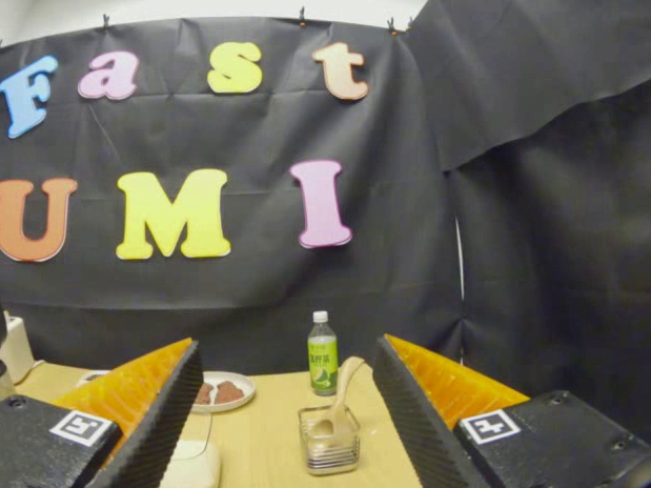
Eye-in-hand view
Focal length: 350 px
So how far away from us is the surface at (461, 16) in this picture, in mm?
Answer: The depth is 845 mm.
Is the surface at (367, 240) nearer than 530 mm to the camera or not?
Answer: no
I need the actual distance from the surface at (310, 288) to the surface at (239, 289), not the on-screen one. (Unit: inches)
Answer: Around 8.5 in, point to point.
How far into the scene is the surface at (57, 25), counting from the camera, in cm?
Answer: 85.1 cm.
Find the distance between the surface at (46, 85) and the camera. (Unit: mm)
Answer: The camera is 749 mm from the surface at (46, 85).
